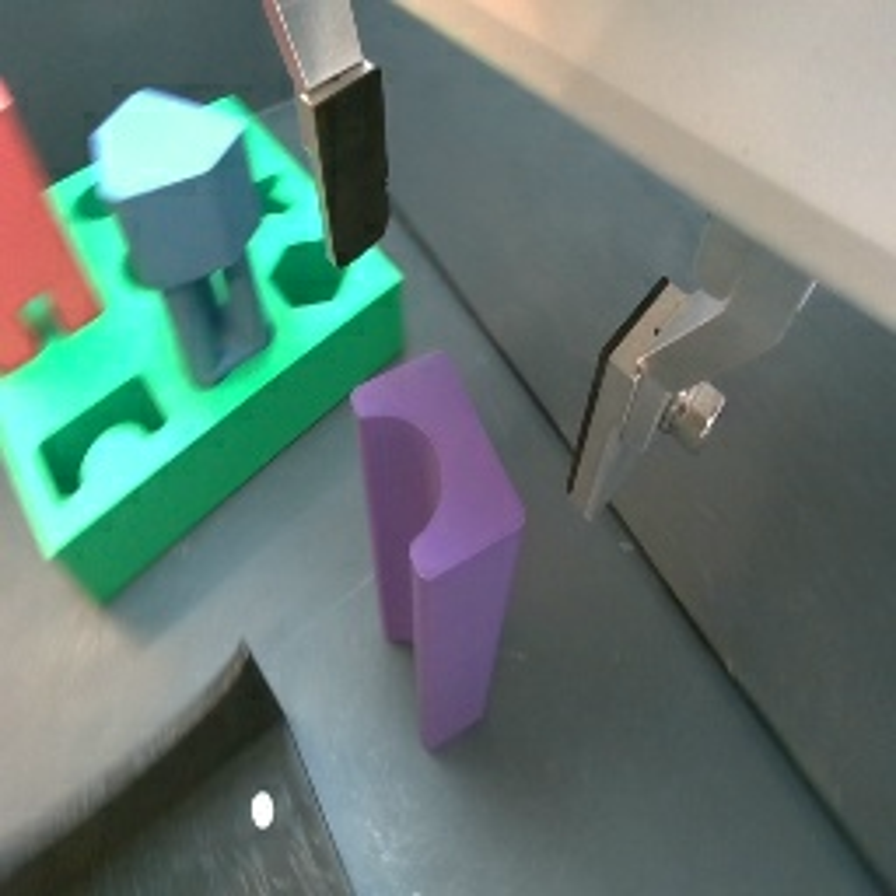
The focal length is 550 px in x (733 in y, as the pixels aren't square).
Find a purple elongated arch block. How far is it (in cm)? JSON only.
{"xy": [446, 519], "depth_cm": 16.3}
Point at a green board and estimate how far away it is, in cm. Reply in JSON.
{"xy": [110, 446], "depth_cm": 29.5}
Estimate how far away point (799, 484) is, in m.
0.271
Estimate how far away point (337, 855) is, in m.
0.249
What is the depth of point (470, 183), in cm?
41.0
